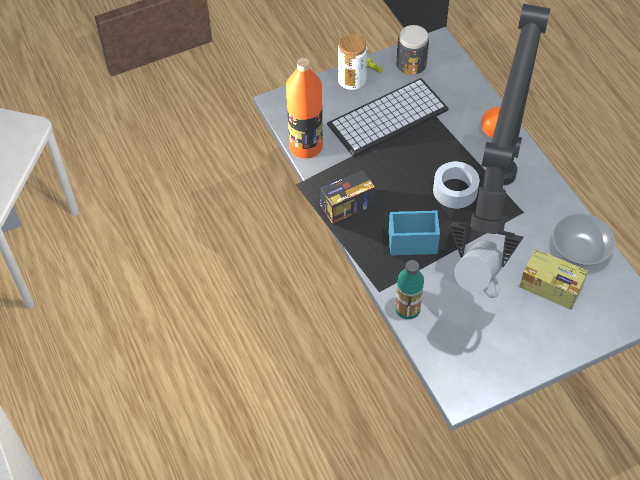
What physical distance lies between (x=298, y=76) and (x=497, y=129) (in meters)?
0.58

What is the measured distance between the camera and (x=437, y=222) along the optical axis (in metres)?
2.60

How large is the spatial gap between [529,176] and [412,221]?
0.36 meters

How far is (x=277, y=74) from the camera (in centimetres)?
405.1

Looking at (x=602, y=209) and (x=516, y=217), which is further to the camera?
(x=602, y=209)

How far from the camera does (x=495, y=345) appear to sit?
250.9 cm

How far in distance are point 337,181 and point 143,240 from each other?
1.15 m

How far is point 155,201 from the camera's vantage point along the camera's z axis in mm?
3724

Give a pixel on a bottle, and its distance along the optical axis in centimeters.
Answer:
[409,291], 244.9 centimeters

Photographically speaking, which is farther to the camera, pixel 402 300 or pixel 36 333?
pixel 36 333

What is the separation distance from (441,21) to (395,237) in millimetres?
1527

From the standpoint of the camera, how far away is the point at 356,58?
9.374ft

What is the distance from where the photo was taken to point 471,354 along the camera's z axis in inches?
98.27

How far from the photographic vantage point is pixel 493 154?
223.1cm

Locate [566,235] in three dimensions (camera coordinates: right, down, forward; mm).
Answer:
(604, -11, 2668)

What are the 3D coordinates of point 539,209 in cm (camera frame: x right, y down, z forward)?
(55.0, -7.6, 272.6)

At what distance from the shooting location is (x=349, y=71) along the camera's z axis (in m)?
2.90

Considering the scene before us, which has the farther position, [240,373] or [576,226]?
[240,373]
